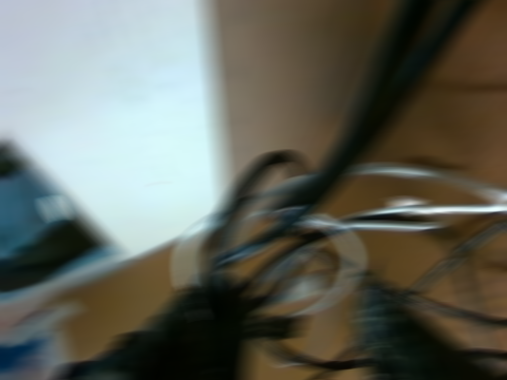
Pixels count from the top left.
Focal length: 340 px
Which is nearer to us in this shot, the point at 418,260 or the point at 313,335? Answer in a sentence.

From the camera's viewpoint, the closer of the point at 418,260 and the point at 313,335 is the point at 418,260.

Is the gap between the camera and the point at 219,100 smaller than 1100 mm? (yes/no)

yes

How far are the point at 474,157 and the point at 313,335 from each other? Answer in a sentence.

Measured point to point, the point at 474,157 and the point at 313,335 are 593 mm apart.

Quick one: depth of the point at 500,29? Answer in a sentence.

The distance from the camera to the point at 500,29 is 150 mm.

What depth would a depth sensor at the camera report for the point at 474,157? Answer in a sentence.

From the lens, the point at 474,157 is about 189 mm away.

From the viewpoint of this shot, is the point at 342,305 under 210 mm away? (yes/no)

no

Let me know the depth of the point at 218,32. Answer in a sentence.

Looking through the camera, the point at 218,32 is about 513 mm away.

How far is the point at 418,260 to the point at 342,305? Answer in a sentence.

From the point at 418,260 to the point at 342,305 it is 227 mm.

